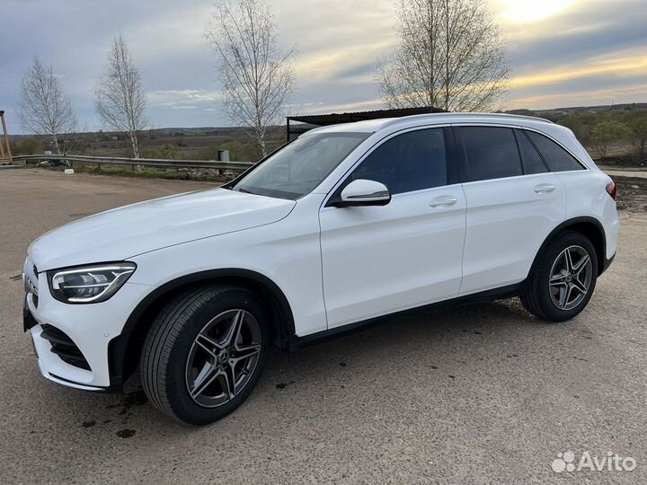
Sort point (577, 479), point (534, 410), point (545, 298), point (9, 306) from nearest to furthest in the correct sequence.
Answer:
point (577, 479)
point (534, 410)
point (545, 298)
point (9, 306)

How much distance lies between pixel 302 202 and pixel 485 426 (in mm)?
1736

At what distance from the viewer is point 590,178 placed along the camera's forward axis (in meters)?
4.25

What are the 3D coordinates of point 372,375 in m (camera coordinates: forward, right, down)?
(3.35, 0.35, 0.95)

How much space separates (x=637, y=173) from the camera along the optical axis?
69.7 ft

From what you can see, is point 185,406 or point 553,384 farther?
point 553,384

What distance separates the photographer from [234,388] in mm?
2898

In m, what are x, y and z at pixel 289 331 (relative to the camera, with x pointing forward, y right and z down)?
(2.97, -0.21, 0.57)

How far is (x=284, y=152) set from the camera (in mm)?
4102

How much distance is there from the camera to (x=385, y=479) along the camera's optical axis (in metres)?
2.33

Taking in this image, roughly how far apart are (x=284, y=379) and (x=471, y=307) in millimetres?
2222

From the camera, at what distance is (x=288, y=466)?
8.04ft

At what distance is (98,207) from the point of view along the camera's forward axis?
37.2 feet

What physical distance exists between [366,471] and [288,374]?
3.81 ft

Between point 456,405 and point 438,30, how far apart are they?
21.2 m

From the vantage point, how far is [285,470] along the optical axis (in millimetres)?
2424

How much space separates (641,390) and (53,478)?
3544mm

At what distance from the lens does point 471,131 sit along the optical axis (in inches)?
148

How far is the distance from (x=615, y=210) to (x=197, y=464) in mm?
4156

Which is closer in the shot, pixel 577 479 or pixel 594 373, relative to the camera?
pixel 577 479

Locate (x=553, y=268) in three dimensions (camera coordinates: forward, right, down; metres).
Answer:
(4.09, 2.01, 0.22)

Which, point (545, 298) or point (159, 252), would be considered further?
point (545, 298)

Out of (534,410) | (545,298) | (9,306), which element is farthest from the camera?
(9,306)
